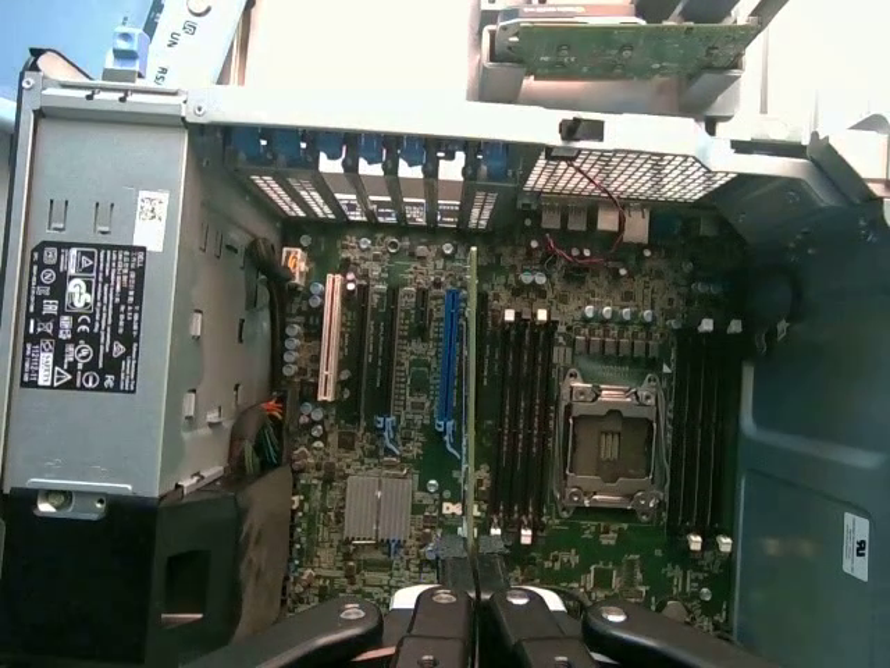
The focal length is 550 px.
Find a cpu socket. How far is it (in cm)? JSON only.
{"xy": [609, 439], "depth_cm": 38.2}
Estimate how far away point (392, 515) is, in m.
0.37
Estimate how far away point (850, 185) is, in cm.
25.1
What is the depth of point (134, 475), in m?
0.23
